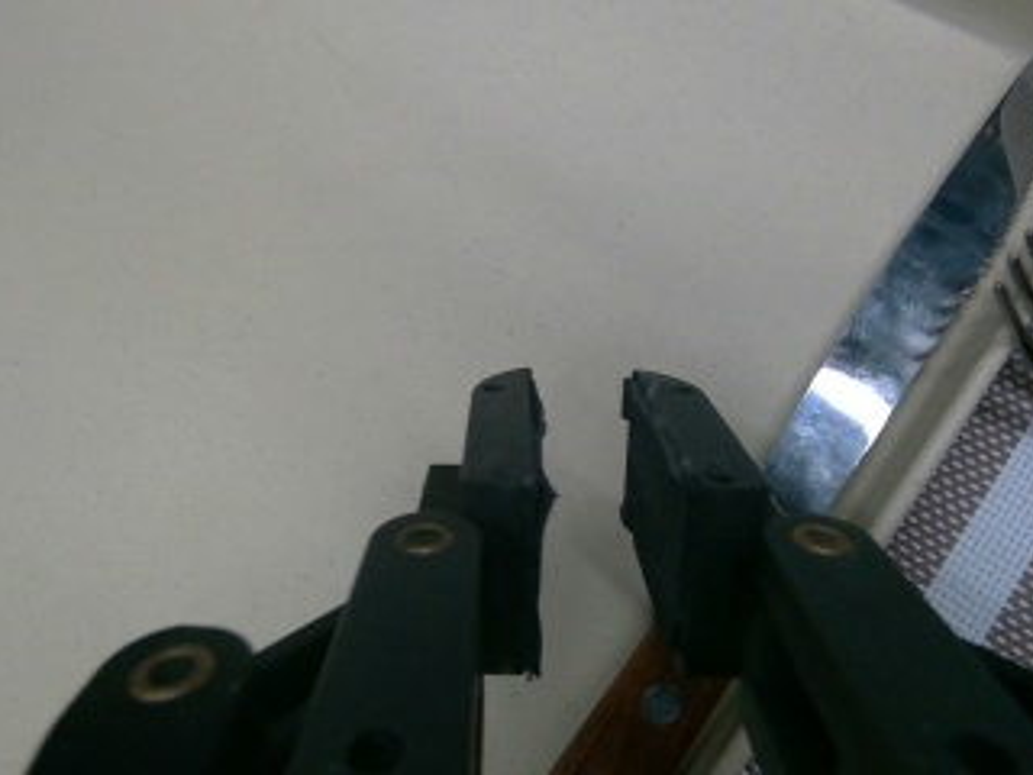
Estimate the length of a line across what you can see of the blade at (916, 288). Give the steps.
Physical span: about 1.5 cm
Edge pixels: (884, 268), (955, 313)
Apparent span = sqrt((955 - 884)^2 + (313 - 268)^2) = 84 px
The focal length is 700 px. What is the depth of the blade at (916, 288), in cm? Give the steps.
Distance from the camera = focal length * physical span / apparent span = 700 * 1.5 / 84 = 12.5 cm
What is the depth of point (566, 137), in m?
0.153
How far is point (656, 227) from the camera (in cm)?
14.4
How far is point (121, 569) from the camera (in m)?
0.137
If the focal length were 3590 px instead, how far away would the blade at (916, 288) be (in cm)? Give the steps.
Distance from the camera = focal length * physical span / apparent span = 3590 * 1.5 / 84 = 64.1 cm
